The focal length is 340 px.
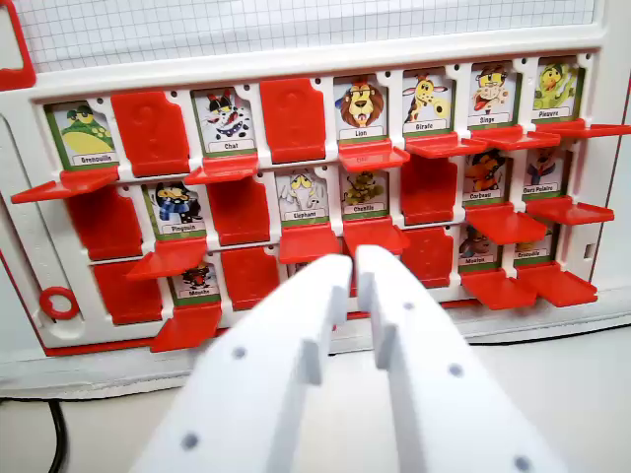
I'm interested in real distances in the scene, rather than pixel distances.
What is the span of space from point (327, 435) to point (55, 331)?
157 mm

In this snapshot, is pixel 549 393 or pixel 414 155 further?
pixel 549 393

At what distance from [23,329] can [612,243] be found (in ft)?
1.103

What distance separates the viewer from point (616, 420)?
0.179 m

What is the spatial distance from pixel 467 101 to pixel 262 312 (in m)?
0.143

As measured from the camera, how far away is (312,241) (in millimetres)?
167

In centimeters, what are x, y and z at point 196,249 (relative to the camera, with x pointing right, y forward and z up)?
(-5.9, 16.7, -1.3)

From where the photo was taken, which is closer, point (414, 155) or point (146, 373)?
point (414, 155)

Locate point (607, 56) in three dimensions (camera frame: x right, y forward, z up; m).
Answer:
(0.134, 0.155, 0.077)

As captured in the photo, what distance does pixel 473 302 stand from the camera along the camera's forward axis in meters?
0.200

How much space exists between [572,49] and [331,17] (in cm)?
11.2

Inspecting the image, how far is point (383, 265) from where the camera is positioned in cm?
9.3

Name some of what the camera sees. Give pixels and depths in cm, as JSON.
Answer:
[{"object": "lion card", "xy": [362, 106], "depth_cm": 16.3}]

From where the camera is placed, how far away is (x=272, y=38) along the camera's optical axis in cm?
14.7

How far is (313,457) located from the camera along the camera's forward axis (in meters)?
0.174

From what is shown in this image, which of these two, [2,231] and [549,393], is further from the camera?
[549,393]

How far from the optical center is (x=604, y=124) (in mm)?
154

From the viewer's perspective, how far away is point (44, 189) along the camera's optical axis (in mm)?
139
